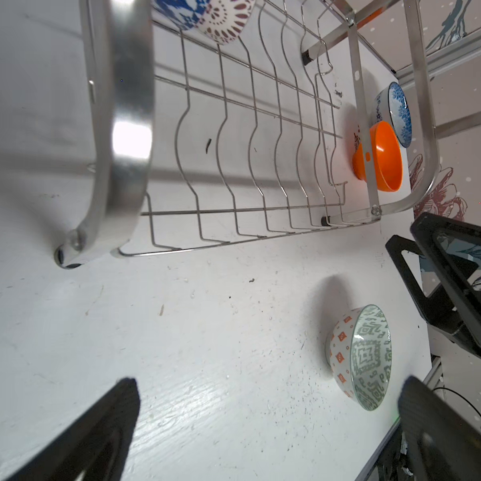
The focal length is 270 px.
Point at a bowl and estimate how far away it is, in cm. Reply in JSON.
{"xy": [347, 346], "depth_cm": 31.4}
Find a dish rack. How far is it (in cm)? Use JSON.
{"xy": [249, 111], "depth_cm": 29.9}
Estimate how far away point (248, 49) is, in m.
0.31
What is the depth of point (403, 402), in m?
0.09
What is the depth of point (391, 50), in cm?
67.1
